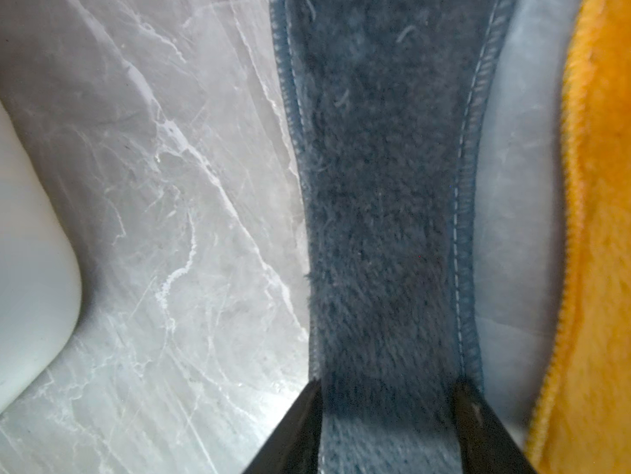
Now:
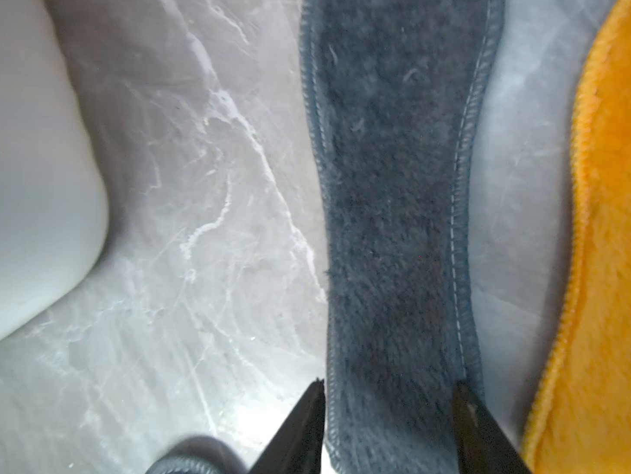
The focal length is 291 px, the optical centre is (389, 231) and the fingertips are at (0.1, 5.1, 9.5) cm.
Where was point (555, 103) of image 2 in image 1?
[541, 77]
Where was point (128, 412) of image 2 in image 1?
[137, 464]
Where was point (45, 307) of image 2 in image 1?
[43, 369]
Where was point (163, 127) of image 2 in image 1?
[117, 171]
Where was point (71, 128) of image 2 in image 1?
[27, 187]
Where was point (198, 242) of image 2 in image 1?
[171, 289]
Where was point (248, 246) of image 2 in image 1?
[222, 289]
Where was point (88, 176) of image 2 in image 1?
[52, 235]
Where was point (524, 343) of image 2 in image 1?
[529, 368]
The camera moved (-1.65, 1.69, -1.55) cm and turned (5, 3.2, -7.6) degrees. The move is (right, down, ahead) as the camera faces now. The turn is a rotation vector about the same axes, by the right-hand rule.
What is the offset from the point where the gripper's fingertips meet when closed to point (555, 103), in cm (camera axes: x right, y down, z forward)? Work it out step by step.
Same point in image 1: (541, 77)
Lens distortion: small
With the camera's turn undone = (541, 77) rotated by (-5, -3.2, 7.6) degrees = (532, 130)
Parallax in y = 130 - 103 = 27 px
Pixels from centre = 130 - 231 = -101 px
Depth = (focal length * move down - pixels from centre * move ahead) / parallax = (291 * 1.69 - (-101) * (-1.55)) / 27 = (491.79 - 156.55) / 27 = 335.24 / 27 = 12.4 cm
Right of the camera: about 7.1 cm
Down from the camera: about -5.1 cm
From the fingertips = (right, down, depth) - fingertips = (7.1, -5.1, 12.4) - (0.1, 5.1, 9.5) = (7.0, -10.2, 2.9) cm
Between the fingers? no
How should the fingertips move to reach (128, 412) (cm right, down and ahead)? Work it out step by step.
Same point in image 1: (137, 464)
Lens distortion: small
With the camera's turn undone = (137, 464) rotated by (-5, -3.2, 7.6) degrees = (51, 482)
Parallax in x = 51 - 128 = -77 px
Pixels from centre = 51 - 389 = -338 px
Depth = (focal length * move right - pixels from centre * move ahead) / parallax = (291 * (-1.65) - (-338) * (-1.55)) / (-77) = (-480.15 - 523.9) / (-77) = -1004.05 / (-77) = 13.0 cm
Right of the camera: about -11.7 cm
Down from the camera: about 7.6 cm
From the fingertips = (right, down, depth) - fingertips = (-11.7, 7.6, 13.0) - (0.1, 5.1, 9.5) = (-11.8, 2.5, 3.5) cm
Between the fingers? no
